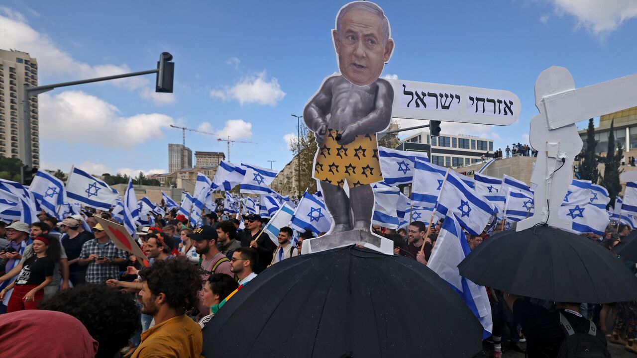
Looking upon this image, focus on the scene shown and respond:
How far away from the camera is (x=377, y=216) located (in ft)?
22.4

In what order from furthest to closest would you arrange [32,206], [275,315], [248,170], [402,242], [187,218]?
[187,218]
[248,170]
[32,206]
[402,242]
[275,315]

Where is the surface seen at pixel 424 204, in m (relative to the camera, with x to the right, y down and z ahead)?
(1.72, 0.42, 6.36)

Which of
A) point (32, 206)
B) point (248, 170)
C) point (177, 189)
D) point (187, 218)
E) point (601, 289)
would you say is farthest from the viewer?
point (177, 189)

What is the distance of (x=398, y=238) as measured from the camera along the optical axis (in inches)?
222

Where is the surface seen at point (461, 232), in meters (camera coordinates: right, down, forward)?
(1.49, 0.56, 4.07)

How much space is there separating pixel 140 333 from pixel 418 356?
4.69 meters

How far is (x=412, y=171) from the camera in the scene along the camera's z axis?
6.31 m

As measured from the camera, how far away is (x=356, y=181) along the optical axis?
3482 millimetres

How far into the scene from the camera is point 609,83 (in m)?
3.52

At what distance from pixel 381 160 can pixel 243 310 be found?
4.19 m

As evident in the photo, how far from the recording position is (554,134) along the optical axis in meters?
3.72

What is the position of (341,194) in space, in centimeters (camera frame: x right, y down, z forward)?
(21, 14, 351)

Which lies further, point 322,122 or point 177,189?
point 177,189

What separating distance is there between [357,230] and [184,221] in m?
12.4

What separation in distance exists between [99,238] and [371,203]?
435 centimetres

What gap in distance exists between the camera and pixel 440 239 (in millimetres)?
3924

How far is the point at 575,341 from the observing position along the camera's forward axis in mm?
2586

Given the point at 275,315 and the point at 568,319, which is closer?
the point at 275,315

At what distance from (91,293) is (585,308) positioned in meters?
5.88

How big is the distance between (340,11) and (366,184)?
1.53 meters

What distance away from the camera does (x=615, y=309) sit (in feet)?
18.7

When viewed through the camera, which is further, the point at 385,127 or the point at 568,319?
the point at 385,127
